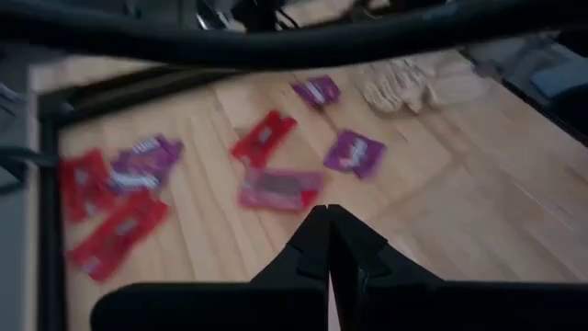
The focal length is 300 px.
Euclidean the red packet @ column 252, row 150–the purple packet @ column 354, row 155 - 148 millimetres
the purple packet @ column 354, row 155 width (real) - 72 millimetres
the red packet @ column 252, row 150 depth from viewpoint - 434 millimetres
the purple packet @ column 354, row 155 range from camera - 432 millimetres
